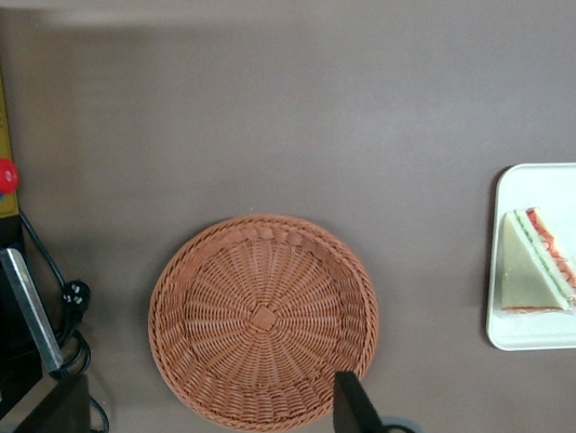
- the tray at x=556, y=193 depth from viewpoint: 0.595 m.
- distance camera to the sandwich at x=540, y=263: 0.540 m.
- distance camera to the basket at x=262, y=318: 0.565 m.
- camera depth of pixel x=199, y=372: 0.560 m.
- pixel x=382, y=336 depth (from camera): 0.601 m.
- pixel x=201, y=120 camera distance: 0.543 m.
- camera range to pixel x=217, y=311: 0.561 m.
